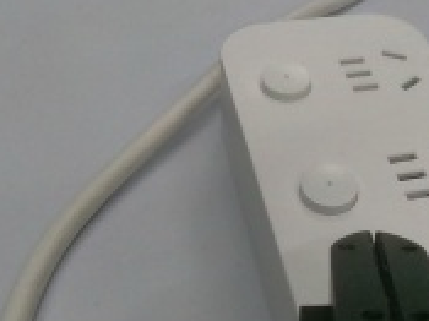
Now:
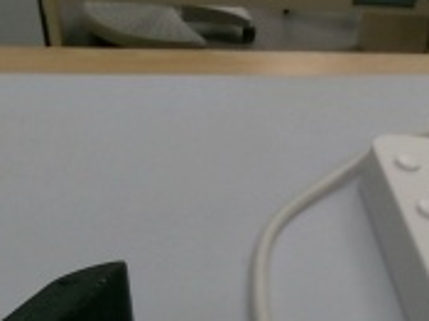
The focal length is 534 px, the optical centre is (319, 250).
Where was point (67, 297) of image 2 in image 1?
on the gripper
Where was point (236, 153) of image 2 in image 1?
[1, 99]
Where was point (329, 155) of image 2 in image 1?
[173, 73]
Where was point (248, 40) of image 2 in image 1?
out of view
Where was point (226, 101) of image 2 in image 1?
out of view
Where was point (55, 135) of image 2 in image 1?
out of view
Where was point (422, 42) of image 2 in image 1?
out of view
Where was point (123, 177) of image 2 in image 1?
out of view
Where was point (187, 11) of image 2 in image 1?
out of view
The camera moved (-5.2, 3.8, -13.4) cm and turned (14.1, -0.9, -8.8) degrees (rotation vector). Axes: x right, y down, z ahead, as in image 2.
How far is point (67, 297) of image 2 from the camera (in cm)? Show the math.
Match in image 1: it moves with the camera, so can't triangulate
Estimated depth ≈ 8.2 cm
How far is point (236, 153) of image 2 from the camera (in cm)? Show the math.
Match in image 1: (1, 99)
Lens distortion: small
Without the rotation = (1, 99) rotated by (-14.1, 0.9, 8.8) degrees = (42, 191)
Shift in x = 42 - 236 = -194 px
Pixels from centre = 42 - 319 = -277 px
Depth = (focal length × move right - pixels from centre × move ahead) / shift = (534 × (-5.2) - (-277) × (-13.4)) / (-194) = (-2776.8 - 3711.8) / (-194) = -6488.6 / (-194) = 33.4 cm
